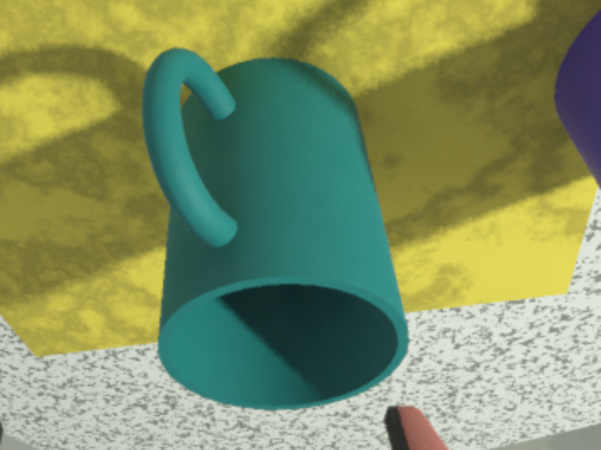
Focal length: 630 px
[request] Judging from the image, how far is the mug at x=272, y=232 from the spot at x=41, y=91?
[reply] 11.5 cm or so.
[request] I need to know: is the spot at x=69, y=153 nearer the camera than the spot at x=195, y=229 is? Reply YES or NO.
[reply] NO
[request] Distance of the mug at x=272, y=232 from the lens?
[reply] Roughly 16.3 cm from the viewpoint.
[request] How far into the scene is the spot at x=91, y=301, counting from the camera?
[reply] Depth: 31.4 cm.
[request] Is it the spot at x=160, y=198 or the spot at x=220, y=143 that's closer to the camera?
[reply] The spot at x=220, y=143 is closer to the camera.
